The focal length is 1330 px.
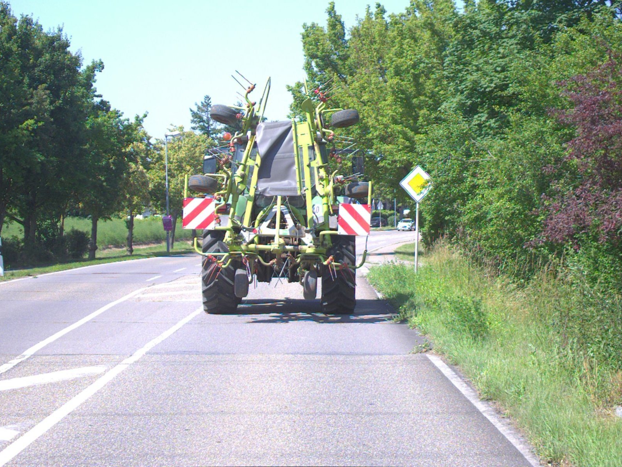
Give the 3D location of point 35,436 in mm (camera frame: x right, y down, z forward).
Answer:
(-1846, 1352, 8908)

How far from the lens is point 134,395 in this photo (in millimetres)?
10981

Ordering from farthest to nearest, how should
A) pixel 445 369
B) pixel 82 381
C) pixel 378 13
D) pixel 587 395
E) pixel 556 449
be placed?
pixel 378 13, pixel 445 369, pixel 82 381, pixel 587 395, pixel 556 449

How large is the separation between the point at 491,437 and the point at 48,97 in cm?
4702

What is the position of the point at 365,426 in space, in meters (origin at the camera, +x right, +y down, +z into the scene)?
(0.39, 1.36, 9.49)

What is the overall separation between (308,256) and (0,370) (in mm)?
7817

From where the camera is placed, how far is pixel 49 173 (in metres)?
55.5

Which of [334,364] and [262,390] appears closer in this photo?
[262,390]

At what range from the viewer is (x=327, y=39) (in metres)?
66.2

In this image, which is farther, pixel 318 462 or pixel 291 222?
pixel 291 222

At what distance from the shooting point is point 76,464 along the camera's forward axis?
317 inches

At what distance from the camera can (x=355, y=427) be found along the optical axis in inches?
367

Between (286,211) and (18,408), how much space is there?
8325 millimetres

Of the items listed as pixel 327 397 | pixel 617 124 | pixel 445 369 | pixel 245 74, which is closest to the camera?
pixel 327 397

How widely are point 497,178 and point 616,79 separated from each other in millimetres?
5777

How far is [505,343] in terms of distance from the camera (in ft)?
46.4

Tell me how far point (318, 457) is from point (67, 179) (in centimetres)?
5262

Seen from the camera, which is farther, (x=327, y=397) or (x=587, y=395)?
(x=327, y=397)

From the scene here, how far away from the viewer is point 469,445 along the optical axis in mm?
8681

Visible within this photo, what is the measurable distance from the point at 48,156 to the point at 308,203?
3365cm

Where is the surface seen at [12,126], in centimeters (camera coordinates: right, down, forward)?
(-1188, -424, 5283)

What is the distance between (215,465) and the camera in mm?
7902

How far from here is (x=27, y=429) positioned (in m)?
9.27
